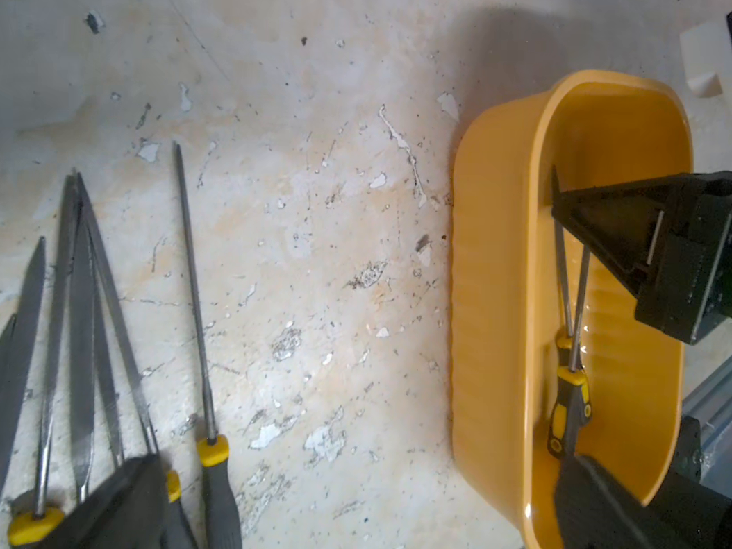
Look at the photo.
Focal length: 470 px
To bring the fingertips to the black-and-yellow handle at (221,506), the gripper must move 2 in to the left, 4 in down and 2 in forward.
